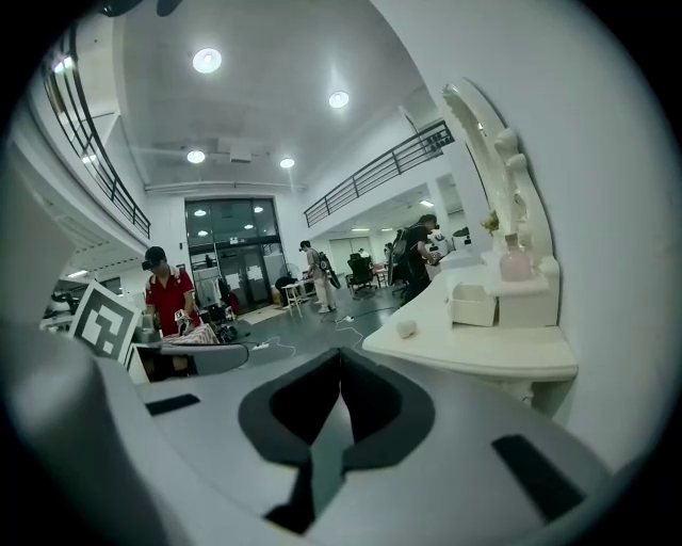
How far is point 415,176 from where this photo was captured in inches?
130.61

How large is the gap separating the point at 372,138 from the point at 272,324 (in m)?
5.597

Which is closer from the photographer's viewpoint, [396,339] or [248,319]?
[396,339]

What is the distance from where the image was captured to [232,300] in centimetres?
438.7

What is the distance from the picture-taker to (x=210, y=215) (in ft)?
13.966

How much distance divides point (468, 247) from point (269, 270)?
560.0cm

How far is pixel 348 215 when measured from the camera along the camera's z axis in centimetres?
503.5

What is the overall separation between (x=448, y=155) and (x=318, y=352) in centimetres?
260.9

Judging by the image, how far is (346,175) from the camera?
15.688 ft

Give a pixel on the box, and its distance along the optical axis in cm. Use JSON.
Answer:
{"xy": [473, 304], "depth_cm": 29.9}

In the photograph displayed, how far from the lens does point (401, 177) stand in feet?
11.705

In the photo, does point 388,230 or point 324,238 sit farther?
point 324,238

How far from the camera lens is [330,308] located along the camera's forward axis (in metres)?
3.381

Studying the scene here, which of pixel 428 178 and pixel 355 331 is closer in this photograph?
pixel 355 331

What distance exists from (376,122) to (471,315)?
18.291 ft

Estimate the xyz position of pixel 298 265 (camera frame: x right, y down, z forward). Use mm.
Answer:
(-1584, -228, 5886)

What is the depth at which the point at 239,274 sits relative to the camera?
4741 mm

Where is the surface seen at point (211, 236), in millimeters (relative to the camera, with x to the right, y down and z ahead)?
(-4125, -1110, 4255)

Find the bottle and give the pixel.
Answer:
(515, 260)
